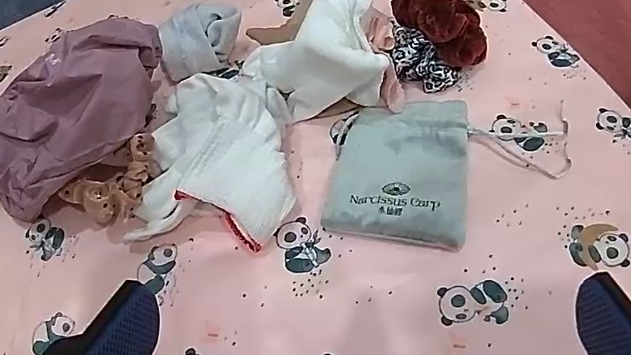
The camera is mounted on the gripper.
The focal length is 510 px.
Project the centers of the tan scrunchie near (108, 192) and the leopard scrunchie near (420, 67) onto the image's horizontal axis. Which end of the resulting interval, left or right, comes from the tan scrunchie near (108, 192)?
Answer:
left
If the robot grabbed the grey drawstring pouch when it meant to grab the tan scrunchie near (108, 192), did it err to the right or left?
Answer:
right
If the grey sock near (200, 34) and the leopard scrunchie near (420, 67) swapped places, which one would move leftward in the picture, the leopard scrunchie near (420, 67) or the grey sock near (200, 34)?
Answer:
the leopard scrunchie
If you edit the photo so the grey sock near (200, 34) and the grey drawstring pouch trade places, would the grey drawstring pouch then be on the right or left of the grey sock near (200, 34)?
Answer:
left
